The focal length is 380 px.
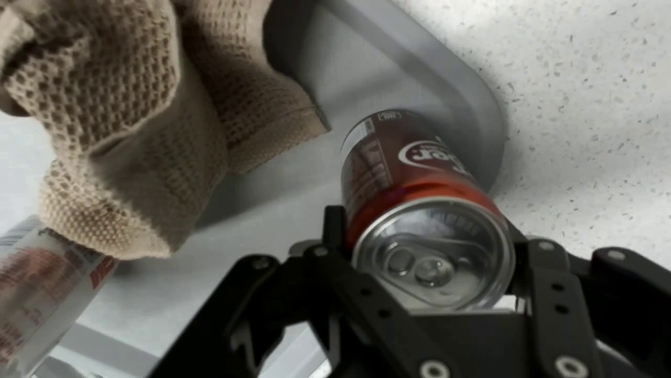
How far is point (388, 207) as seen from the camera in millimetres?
130

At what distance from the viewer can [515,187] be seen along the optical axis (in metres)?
0.232

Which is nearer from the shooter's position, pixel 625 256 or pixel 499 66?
pixel 625 256

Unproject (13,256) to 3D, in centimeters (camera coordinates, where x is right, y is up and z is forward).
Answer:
(-15.2, -3.3, 17.9)

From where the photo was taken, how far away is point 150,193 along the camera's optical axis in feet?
0.461

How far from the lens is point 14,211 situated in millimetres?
229

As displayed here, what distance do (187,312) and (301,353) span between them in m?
0.085

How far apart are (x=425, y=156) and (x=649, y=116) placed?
0.507ft

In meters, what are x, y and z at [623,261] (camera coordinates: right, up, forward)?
(0.083, -0.022, 0.112)

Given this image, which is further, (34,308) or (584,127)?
(584,127)

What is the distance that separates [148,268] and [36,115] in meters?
0.129

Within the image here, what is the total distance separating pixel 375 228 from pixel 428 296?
1.38 inches

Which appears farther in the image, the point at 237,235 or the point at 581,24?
the point at 237,235

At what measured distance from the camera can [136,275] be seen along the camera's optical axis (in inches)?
9.88

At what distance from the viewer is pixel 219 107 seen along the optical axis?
188mm

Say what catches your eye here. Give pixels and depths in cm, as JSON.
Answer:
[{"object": "dark red can", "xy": [413, 157], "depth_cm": 15.0}, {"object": "tan cloth", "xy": [110, 86], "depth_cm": 16.0}]

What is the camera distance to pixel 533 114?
212 mm

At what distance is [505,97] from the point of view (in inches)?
8.20
